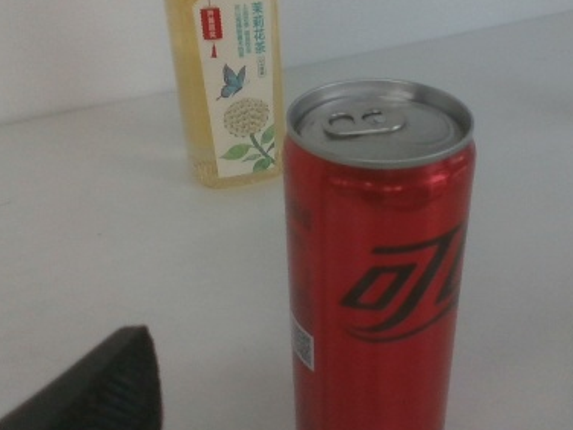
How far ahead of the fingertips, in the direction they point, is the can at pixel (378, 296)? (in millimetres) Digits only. 73
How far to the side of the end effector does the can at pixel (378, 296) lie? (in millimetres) 4 to the right
